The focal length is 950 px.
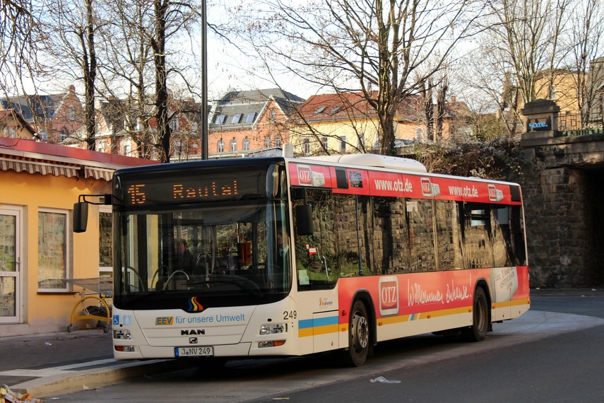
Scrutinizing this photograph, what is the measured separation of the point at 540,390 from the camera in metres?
10.3

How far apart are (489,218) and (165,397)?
9.16m

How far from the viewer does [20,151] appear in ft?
57.3

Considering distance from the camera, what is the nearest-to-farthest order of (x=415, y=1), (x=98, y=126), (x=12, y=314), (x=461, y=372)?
(x=461, y=372) → (x=12, y=314) → (x=415, y=1) → (x=98, y=126)

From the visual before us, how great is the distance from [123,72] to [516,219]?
18.7 meters

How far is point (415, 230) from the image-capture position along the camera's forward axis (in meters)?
15.2

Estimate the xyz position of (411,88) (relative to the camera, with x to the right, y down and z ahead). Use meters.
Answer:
(3.37, -3.49, 29.16)

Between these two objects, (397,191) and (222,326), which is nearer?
(222,326)

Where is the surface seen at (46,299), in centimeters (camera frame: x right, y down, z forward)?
(-504, 193, 1886)

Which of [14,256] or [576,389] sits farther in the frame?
[14,256]

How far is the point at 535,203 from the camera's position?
38498 mm

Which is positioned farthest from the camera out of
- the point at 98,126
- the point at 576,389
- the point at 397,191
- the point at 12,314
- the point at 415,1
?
the point at 98,126

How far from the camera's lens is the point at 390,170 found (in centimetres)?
1496

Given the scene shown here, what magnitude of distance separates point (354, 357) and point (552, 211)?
87.5 ft

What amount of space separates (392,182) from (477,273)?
3.45 meters

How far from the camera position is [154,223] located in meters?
12.3

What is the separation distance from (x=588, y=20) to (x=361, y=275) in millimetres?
36763

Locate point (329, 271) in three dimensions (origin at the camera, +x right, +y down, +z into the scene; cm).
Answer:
(37, 94, 1272)

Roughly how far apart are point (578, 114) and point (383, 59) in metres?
15.1

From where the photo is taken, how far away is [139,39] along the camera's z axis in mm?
32309

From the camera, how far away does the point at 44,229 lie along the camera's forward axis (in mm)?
19049

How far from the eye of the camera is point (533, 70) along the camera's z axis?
47.8 m

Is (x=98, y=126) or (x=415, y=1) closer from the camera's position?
(x=415, y=1)
